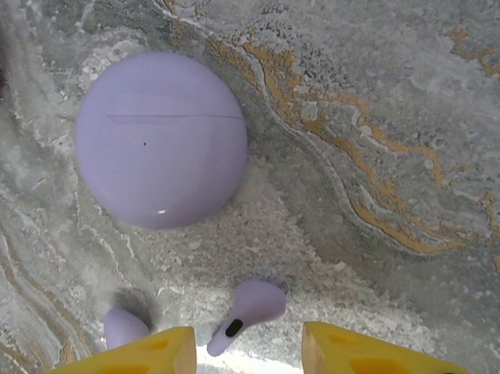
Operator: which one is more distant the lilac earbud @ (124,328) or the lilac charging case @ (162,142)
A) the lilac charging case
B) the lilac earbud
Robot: B) the lilac earbud
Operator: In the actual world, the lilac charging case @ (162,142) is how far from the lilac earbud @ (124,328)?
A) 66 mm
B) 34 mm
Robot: A) 66 mm
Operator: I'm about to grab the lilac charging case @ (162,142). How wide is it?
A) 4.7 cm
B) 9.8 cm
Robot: A) 4.7 cm
